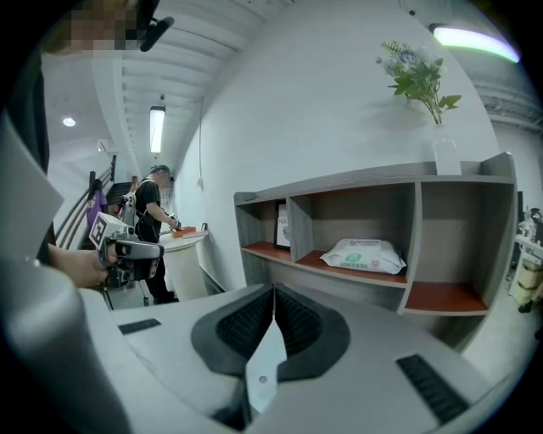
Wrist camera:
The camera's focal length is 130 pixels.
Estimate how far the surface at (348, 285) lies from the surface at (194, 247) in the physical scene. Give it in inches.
44.4 inches
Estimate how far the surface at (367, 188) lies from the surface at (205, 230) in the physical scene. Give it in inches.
57.2 inches
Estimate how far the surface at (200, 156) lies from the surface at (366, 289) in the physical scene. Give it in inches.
71.2 inches
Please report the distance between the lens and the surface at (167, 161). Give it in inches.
107.2 inches
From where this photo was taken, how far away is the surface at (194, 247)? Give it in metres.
1.000 metres
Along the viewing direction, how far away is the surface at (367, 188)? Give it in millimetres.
321 millimetres
